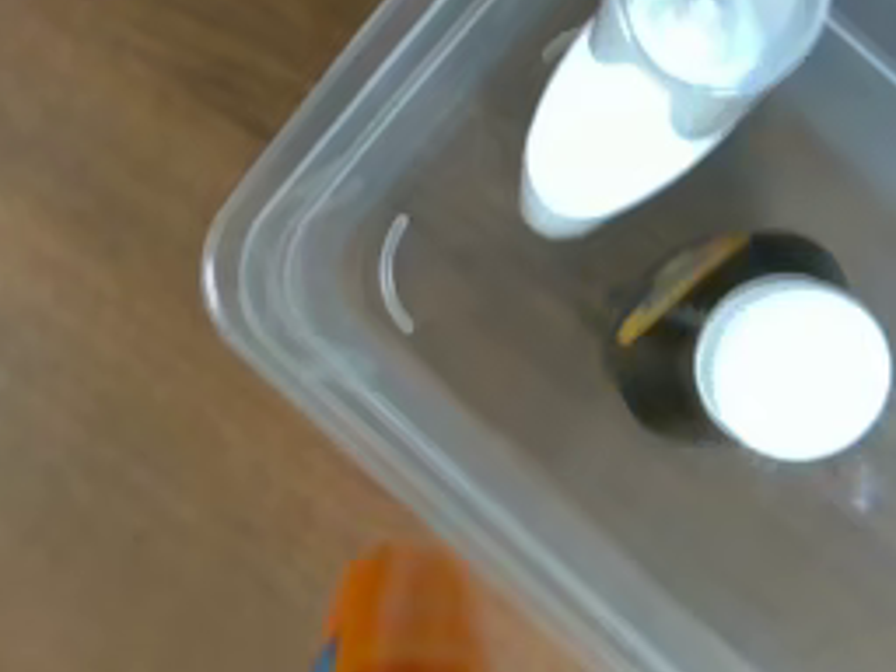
For the log: distance between the white cap located at (x=789, y=358) and the white bottle located at (x=701, y=33) in inches?
2.3
From this photo, how wide is the white cap located at (x=789, y=358) in inches?
1.3
Give me the depth of the white cap located at (x=789, y=358). In inches, please.
7.5
